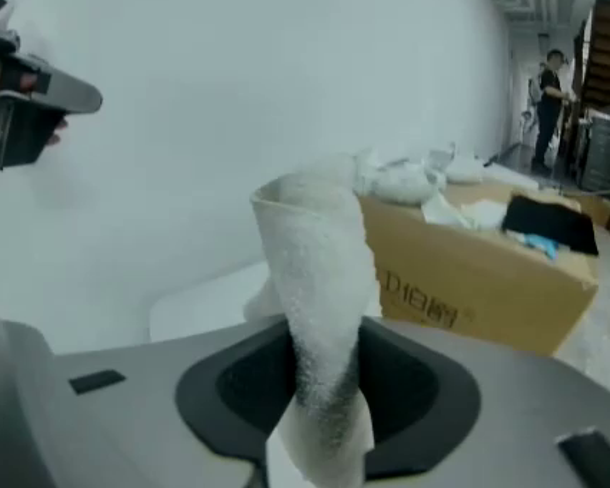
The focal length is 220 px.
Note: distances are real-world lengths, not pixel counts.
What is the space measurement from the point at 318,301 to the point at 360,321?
0.022m

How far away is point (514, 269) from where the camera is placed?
329 millimetres

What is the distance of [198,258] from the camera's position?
2.166 feet

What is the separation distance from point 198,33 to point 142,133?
298mm

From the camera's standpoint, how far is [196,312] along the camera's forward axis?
0.541 metres

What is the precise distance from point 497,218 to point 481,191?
11.10 inches

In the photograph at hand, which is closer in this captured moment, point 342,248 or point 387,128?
point 342,248

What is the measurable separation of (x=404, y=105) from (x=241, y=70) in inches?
32.78

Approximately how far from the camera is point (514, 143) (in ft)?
9.788

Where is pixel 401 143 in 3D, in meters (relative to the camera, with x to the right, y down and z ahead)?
(0.503, -0.518, 0.976)

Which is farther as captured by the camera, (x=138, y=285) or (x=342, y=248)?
(x=138, y=285)

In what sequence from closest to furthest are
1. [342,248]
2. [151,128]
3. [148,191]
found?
1. [342,248]
2. [151,128]
3. [148,191]

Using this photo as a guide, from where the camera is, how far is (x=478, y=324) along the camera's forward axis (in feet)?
1.412

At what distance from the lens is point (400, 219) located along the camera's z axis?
21.49 inches

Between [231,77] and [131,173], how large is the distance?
371mm

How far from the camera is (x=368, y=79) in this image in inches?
28.01

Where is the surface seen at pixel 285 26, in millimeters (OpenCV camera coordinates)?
(-81, -662, 468)

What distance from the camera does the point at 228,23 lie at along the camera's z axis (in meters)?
0.395

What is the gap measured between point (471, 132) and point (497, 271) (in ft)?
6.425

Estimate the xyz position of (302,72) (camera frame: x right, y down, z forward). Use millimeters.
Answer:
(-20, -557, 572)

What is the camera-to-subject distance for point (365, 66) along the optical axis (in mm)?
676

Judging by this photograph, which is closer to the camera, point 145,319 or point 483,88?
point 145,319

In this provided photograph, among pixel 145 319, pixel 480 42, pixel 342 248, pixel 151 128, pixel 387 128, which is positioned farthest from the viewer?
pixel 480 42
